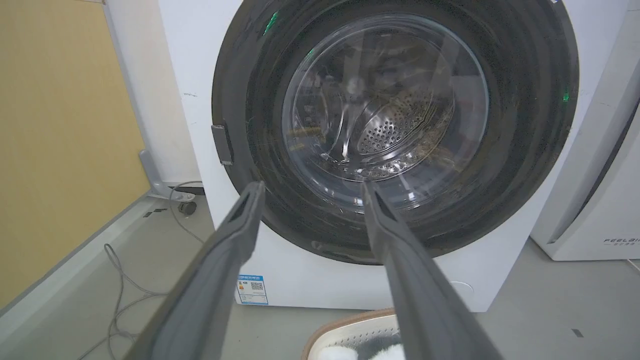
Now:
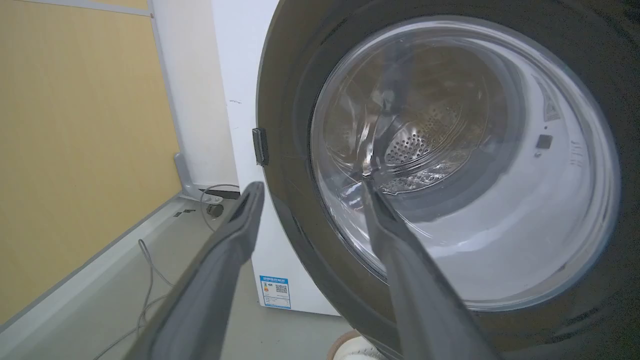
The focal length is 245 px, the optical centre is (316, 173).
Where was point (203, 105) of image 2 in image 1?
[167, 98]
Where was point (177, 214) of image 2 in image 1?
[147, 214]
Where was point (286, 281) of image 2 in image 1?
[261, 278]
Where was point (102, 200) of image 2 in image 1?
[61, 205]
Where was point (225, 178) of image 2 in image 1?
[195, 174]
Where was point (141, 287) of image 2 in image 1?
[110, 293]
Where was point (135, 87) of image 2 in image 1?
[89, 81]
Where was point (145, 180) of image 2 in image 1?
[108, 181]
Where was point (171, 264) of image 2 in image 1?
[142, 268]
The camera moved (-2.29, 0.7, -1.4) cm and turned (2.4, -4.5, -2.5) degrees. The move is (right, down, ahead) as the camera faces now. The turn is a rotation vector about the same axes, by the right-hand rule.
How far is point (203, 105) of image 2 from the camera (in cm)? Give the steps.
In image 1: (167, 98)
Lens distortion: small
With the camera's turn undone = (167, 98) rotated by (-2.4, 4.5, 2.5) degrees = (197, 106)
Disparity in x = 197 - 203 = -6 px, too small to triangulate
Depth by eye ≈ 96.7 cm
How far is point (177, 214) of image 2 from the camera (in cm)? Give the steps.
In image 1: (147, 214)
Lens distortion: small
With the camera's turn undone = (147, 214) rotated by (-2.4, 4.5, 2.5) degrees = (171, 216)
Disparity in x = 171 - 177 = -6 px, too small to triangulate
Depth by eye ≈ 107.4 cm
